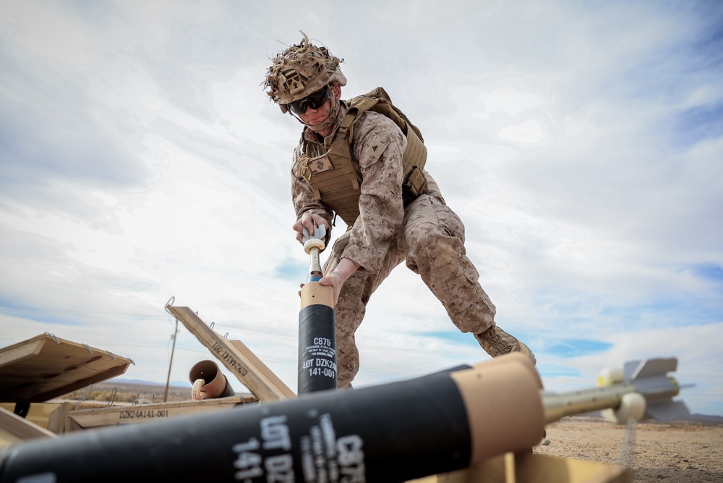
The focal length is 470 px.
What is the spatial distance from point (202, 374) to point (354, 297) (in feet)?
4.21

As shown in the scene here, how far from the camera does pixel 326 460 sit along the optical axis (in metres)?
0.93

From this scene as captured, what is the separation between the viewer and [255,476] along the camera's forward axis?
904mm

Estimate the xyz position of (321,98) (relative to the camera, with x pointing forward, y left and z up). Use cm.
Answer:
(375, 32, 114)

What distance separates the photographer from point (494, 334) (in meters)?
3.62

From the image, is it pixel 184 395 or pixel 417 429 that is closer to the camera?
pixel 417 429

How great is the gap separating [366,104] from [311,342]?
226cm

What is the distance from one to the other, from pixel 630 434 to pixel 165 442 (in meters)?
1.09

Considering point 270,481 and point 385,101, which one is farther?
point 385,101

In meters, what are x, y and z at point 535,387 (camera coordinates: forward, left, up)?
(1.05, -0.39, -0.33)

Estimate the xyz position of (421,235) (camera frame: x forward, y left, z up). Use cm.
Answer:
(351, -45, 4)

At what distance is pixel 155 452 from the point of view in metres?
0.88

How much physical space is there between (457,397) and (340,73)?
11.2ft

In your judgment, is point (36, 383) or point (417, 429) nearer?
point (417, 429)

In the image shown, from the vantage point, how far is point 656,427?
7102 millimetres

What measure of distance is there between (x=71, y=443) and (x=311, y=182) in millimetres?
3325

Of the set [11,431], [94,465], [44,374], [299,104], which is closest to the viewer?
[94,465]

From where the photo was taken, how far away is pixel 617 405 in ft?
3.95

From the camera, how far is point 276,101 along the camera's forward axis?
3877mm

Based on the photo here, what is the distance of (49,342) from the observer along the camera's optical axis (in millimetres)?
2008

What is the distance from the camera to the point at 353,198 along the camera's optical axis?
4.16 metres

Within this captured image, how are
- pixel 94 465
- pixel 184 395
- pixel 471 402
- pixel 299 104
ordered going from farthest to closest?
pixel 184 395, pixel 299 104, pixel 471 402, pixel 94 465

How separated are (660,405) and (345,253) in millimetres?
2320
